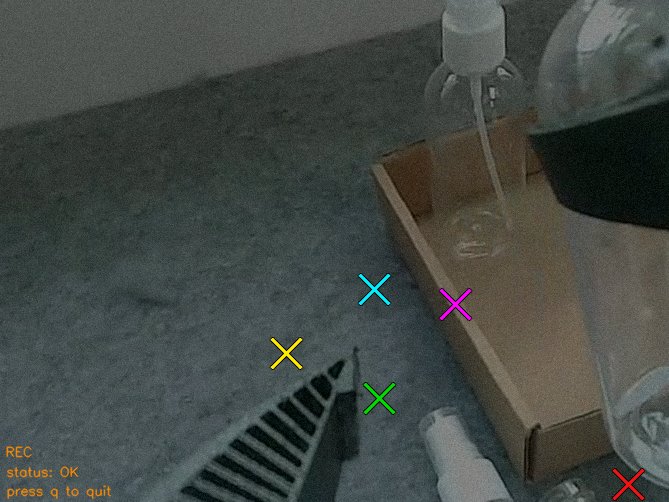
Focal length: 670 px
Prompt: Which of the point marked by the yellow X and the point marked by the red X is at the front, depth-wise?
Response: The point marked by the red X.

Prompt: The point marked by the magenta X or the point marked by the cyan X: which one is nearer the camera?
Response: The point marked by the magenta X.

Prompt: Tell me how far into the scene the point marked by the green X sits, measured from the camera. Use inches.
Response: Approximately 10.8 inches.

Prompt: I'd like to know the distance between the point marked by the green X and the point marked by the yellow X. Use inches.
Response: Approximately 1.9 inches.

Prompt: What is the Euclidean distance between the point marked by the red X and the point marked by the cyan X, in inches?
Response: Approximately 5.3 inches.

